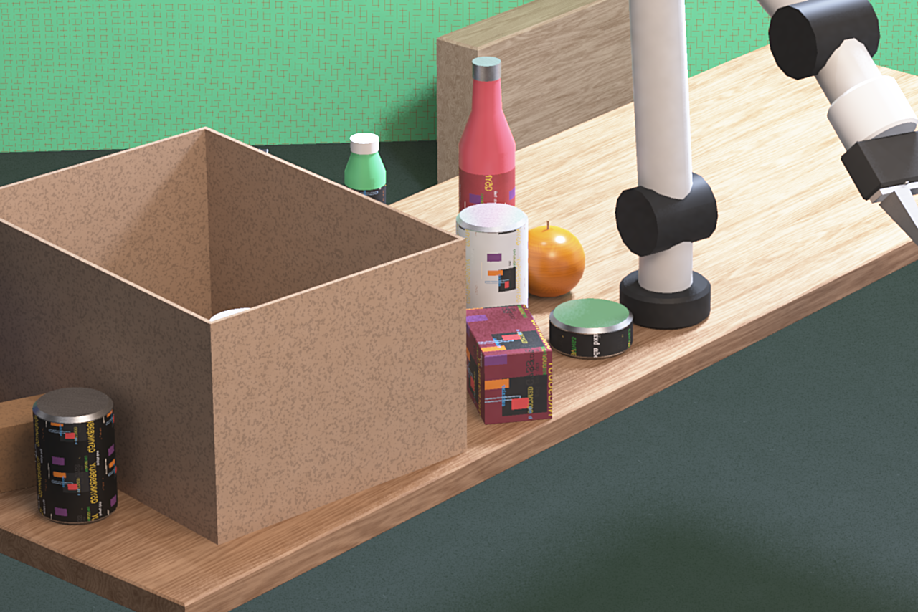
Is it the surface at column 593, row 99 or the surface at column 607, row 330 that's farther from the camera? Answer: The surface at column 593, row 99.
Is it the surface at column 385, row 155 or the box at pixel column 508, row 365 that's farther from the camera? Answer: The surface at column 385, row 155.
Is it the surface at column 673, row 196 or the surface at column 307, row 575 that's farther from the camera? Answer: The surface at column 307, row 575.
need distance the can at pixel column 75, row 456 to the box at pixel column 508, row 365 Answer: 0.45 metres.
